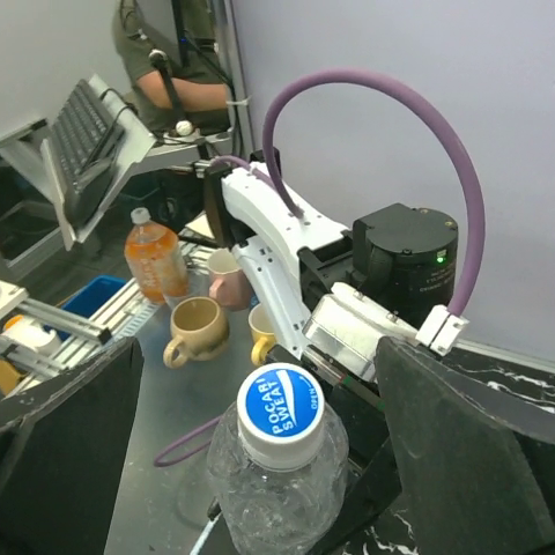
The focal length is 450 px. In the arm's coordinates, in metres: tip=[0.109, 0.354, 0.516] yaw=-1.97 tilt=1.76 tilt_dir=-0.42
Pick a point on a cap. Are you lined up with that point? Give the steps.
Cap: pixel (280, 398)
Where the gripper would land if it went straight down: (259, 370)
Gap right in the picture ≈ 0.007 m
Gap up in the picture ≈ -0.010 m
Picture right, in the arm's axes = (cos(yaw), sin(yaw)) = (cos(-1.97), sin(-1.97)) = (-0.389, -0.921)
Picture up, in the arm's axes = (-sin(yaw), cos(yaw)) = (0.921, -0.389)
Move = gap right × picture right + gap up × picture up = 0.007 × (-0.389, -0.921) + (-0.010) × (0.921, -0.389) = (-0.012, -0.003) m
New position = tip + move = (0.109, 0.354) + (-0.012, -0.003) = (0.097, 0.351) m
Length of the move = √((-0.012)² + (-0.003)²) = 0.012 m
Lined up (within 0.02 m)? 0.012 < 0.02, so yes
